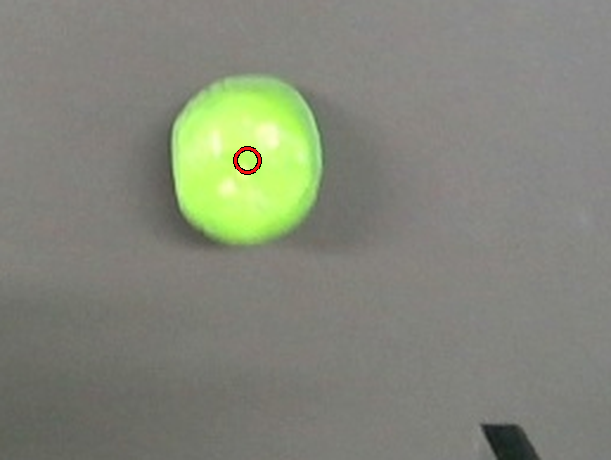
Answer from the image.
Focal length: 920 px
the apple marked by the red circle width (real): 2.7 inches
